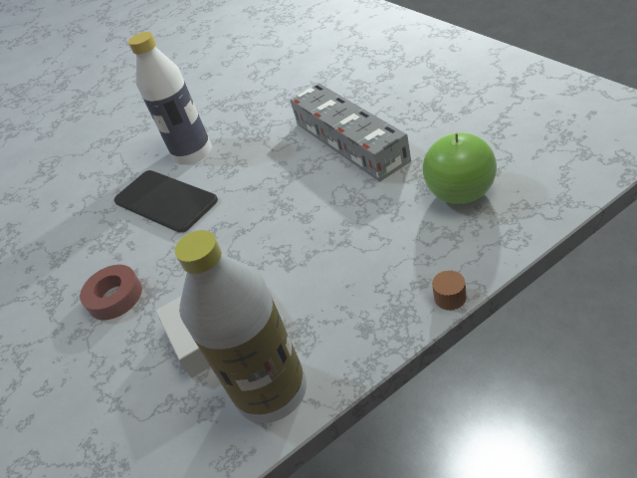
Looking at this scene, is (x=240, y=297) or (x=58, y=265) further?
(x=58, y=265)

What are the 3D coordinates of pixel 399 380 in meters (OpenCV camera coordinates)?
(0.073, 0.128, 0.553)

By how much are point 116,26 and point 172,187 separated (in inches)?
24.46

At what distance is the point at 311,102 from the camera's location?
803 millimetres

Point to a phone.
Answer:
(166, 200)

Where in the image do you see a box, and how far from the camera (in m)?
(351, 131), 0.736 m

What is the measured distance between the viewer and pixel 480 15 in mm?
2834

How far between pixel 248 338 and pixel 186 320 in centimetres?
4.7

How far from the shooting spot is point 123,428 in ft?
1.85

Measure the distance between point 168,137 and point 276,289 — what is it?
296 millimetres

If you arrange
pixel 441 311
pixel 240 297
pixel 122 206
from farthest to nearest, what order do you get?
pixel 122 206
pixel 441 311
pixel 240 297

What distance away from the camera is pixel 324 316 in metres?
0.60

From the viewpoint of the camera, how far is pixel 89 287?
0.68 metres

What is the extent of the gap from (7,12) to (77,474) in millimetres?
1301

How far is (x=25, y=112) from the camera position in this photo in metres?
1.07

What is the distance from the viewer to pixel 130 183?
32.47 inches

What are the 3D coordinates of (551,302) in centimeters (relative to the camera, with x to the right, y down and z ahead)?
(63.2, 17.1, 166.0)

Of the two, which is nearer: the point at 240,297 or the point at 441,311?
the point at 240,297

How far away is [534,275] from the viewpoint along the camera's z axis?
0.60m
